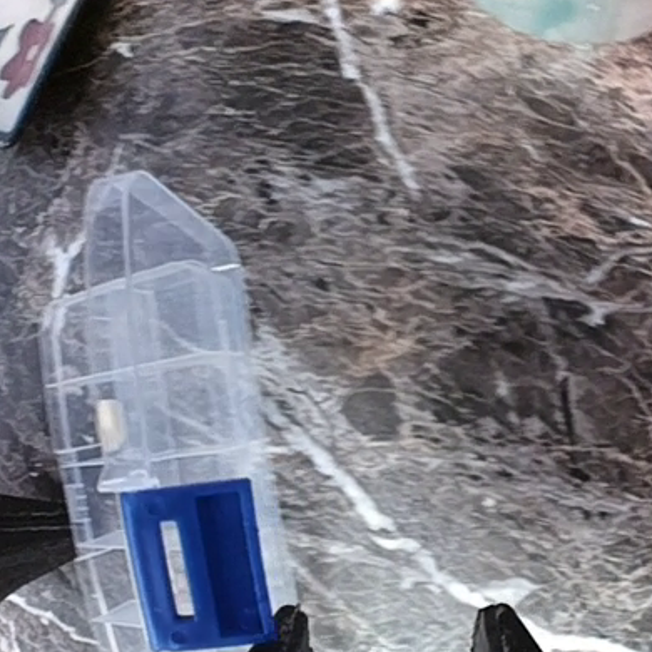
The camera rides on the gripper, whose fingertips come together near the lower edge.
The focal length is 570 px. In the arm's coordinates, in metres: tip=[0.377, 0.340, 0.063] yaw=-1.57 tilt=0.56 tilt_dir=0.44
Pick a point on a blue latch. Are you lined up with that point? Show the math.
Blue latch: pixel (213, 515)
Where the gripper would land: (444, 553)
Error right in the picture ~ -0.025 m
Error up in the picture ~ 0.023 m
Picture right, in the arm's axes = (cos(yaw), sin(yaw)) = (cos(-1.57), sin(-1.57)) = (0.001, -1.000)
Picture up, in the arm's axes = (-sin(yaw), cos(yaw)) = (1.000, 0.001)
Move = error right * picture right + error up * picture up = -0.025 * (0.001, -1.000) + 0.023 * (1.000, 0.001) = (0.023, 0.025) m
Target = tip + move = (0.377, 0.340) + (0.023, 0.025) = (0.400, 0.365) m
Length of the move = sqrt(0.023**2 + 0.025**2) = 0.034 m
Lined up (within 0.02 m)? 0.034 >= 0.02, so no
